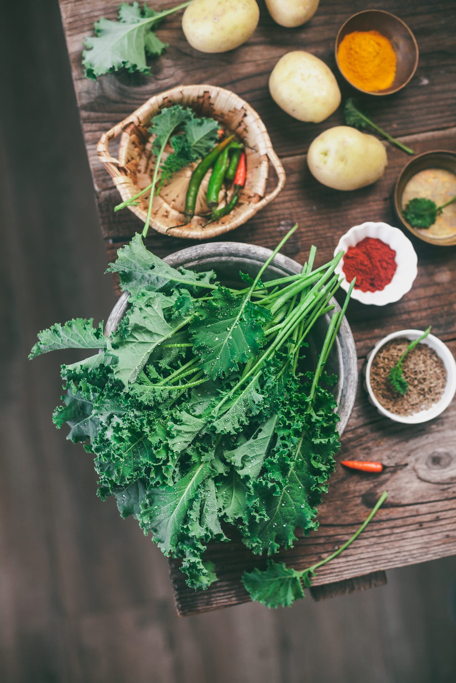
Could you tell me whether the white fluted bowl at (401, 261) would fit into a gap 4.9 centimeters wide?
Answer:
nope
Can the hand, opened 5 centimeters, get around the bowl of yellow spice powder at (376, 52)?
Answer:
nope
Give your best guess for how wide the green chili pepper at (200, 176) is. Use a full sentence.
Answer:
From the image, the width of the green chili pepper at (200, 176) is estimated at 1.1 centimeters.
the depth at the white fluted bowl at (401, 261)? Use a full sentence.
Answer:
The distance from the camera to the white fluted bowl at (401, 261) comes out to 67.7 centimeters.
Looking at the woven basket, how wide is it? Use a full sentence.
Answer:
The woven basket is approximately 17.0 centimeters in width.
how long is the green chili pepper at (200, 176) actually, not in the image
Use a full sentence.
Answer:
The real-world length of the green chili pepper at (200, 176) comes to approximately 9.5 centimeters.
